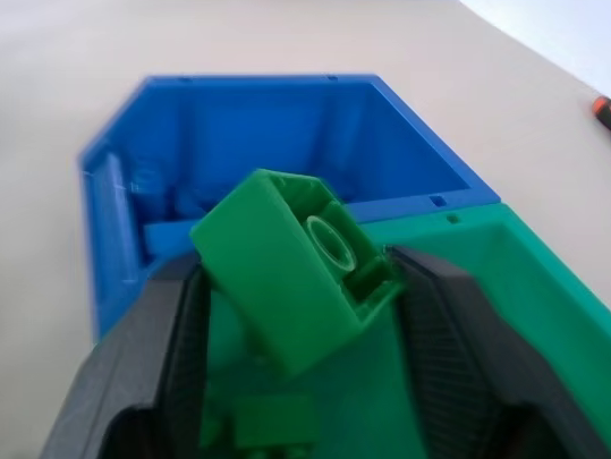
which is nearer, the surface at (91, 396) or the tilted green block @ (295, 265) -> The surface at (91, 396).
